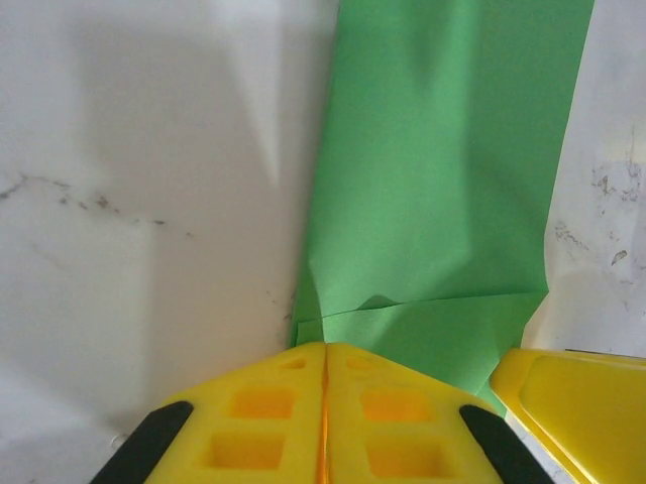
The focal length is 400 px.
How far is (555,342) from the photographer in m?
0.158

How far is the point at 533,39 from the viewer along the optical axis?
11.3 centimetres

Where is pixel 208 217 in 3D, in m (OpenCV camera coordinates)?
(-0.021, -0.004, 0.072)

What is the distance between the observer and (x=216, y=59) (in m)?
0.068

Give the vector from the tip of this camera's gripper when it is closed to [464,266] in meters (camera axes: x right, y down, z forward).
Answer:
(0.041, -0.022, 0.020)

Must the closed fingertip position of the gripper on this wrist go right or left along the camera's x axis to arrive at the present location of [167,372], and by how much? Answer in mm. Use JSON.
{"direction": "left", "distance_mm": 30}

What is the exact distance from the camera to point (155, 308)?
70 millimetres

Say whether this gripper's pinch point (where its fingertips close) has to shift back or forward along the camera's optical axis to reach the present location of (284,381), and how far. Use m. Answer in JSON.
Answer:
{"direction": "back", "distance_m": 0.025}

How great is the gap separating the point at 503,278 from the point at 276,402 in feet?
0.292

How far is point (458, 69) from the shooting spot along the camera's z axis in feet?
0.322

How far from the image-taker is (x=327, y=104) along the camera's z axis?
0.081 meters

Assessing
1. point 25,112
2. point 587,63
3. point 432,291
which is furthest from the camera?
point 587,63

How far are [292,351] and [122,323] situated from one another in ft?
0.109

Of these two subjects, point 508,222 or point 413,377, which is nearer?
point 413,377

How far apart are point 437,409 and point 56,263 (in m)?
0.064

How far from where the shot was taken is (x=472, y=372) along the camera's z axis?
124 millimetres

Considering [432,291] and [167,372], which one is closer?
[167,372]

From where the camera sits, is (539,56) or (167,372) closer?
(167,372)

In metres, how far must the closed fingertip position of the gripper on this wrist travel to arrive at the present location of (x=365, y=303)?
0.017

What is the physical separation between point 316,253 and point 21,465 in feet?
0.204

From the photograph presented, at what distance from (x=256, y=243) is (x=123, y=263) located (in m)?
0.024

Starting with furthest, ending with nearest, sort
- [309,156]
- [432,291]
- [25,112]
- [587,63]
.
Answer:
[587,63], [432,291], [309,156], [25,112]

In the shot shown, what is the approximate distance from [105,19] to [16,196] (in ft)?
0.095

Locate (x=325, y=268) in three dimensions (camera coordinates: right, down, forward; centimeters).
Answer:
(0.1, 0.6, 8.8)

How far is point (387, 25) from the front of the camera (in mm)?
84

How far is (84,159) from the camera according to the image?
0.197ft

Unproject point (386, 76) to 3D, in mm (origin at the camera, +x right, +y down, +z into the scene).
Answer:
(14, -36, 87)
